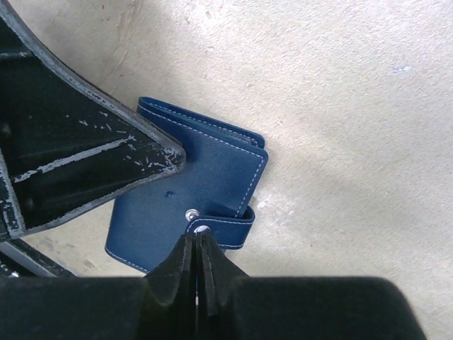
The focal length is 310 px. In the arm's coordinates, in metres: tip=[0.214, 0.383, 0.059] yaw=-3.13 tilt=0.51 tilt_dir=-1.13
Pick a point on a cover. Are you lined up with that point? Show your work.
Cover: at (192, 212)
Spot straight below the gripper: (209, 221)
Error right in the picture ≈ -0.011 m
Error up in the picture ≈ 0.002 m
Picture right, in the arm's axes = (cos(yaw), sin(yaw)) = (cos(-3.13), sin(-3.13)) = (-1.000, -0.012)
Picture up, in the arm's axes = (-sin(yaw), cos(yaw)) = (0.012, -1.000)
Move = error right × picture right + error up × picture up = -0.011 × (-1.000, -0.012) + 0.002 × (0.012, -1.000) = (0.011, -0.002) m
Goal = tip + move = (0.214, 0.383) + (0.011, -0.002) = (0.225, 0.381) m
Length of the move = √(0.011² + (-0.002)²) = 0.011 m
Lined up (within 0.02 m)? 0.011 < 0.02, so yes
